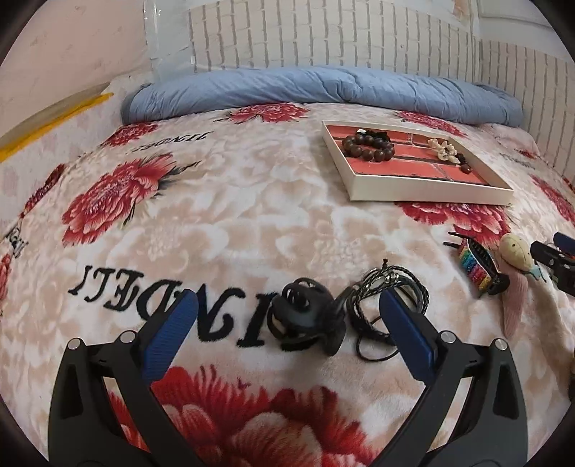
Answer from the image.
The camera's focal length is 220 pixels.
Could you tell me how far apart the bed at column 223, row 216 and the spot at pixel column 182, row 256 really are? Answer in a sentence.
The straight-line distance between the bed at column 223, row 216 and the spot at pixel column 182, row 256 is 2.6 in.

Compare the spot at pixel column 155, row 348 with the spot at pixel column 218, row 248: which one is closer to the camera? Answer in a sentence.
Looking at the spot at pixel column 155, row 348 and the spot at pixel column 218, row 248, what sits nearer the lens is the spot at pixel column 155, row 348.

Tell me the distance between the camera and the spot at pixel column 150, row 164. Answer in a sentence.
The spot at pixel column 150, row 164 is at a depth of 14.6 in.

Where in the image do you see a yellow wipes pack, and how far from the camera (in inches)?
I can't answer that: there isn't a yellow wipes pack in the photo.

